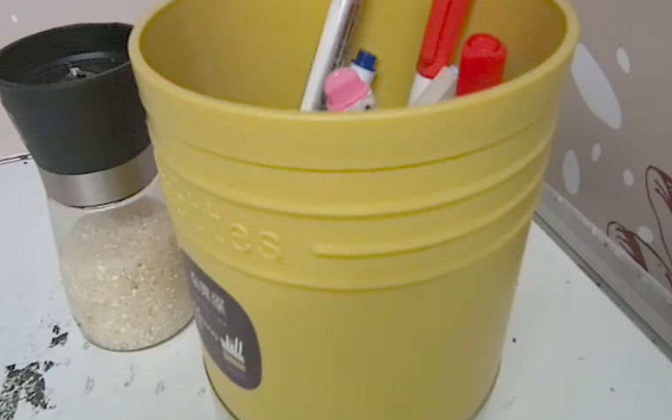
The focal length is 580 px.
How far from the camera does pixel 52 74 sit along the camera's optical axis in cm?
23.1

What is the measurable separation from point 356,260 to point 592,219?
32.9 centimetres

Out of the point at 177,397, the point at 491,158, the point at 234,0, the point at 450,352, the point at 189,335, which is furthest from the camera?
the point at 189,335

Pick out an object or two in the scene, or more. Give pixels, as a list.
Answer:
- glass grinder (100, 186)

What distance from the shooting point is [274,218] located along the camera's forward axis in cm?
12.8

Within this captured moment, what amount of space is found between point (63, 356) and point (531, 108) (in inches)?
9.43

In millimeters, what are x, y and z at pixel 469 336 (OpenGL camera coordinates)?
(36, -33, -162)

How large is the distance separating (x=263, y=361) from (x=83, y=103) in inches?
4.34

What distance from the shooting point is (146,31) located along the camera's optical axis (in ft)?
0.518

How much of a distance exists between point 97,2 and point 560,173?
363 mm

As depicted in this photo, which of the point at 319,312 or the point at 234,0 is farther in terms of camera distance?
the point at 234,0

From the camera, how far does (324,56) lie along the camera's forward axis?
204 millimetres

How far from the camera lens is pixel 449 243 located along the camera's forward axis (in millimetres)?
135

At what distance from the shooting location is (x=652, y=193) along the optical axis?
0.359 m

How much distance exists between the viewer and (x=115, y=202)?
23.4 cm

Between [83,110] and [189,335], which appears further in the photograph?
[189,335]

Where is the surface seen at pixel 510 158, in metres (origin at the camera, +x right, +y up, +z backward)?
(0.038, 0.010, -0.132)

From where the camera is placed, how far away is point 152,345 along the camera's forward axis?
0.900 feet
